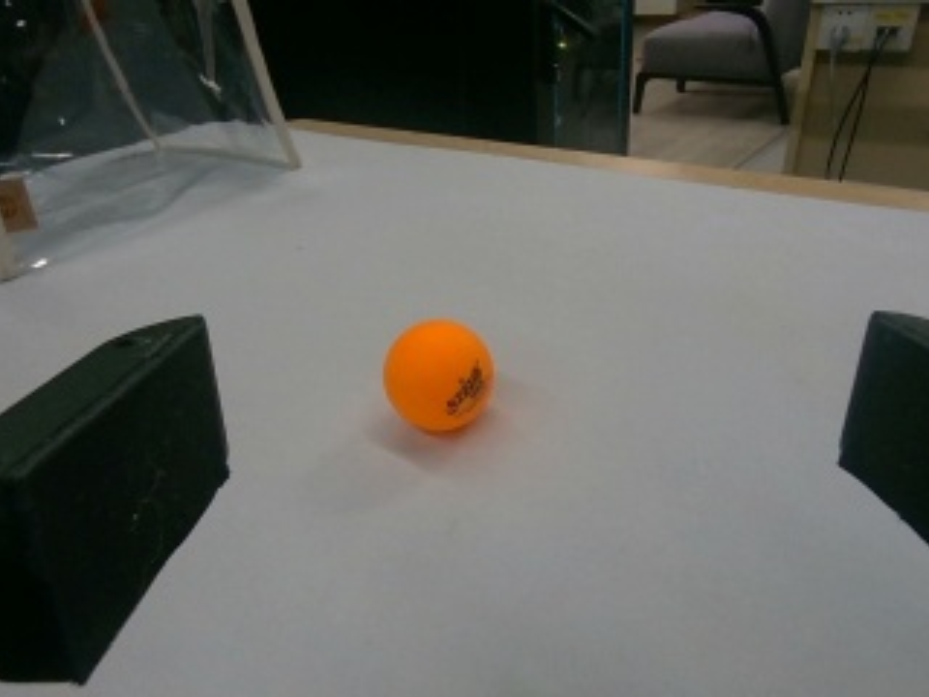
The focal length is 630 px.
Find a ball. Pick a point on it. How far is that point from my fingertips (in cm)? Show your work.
Where the fingertips would meet: at (536, 396), depth ≈ 11.2 cm
Ball: at (436, 376), depth ≈ 21.4 cm
Ahead = object depth - fingertip depth = 21.4 - 11.2 = 10.2 cm
Right of the fingertips ≈ -2.5 cm
Down from the fingertips ≈ 0.1 cm
Total distance = sqrt(ahead^2 + right^2 + down^2) = sqrt(10.2^2 + (-2.5)^2 + 0.1^2) = 10.5 cm
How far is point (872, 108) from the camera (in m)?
1.351
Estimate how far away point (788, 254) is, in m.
0.331
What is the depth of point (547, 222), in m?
0.394
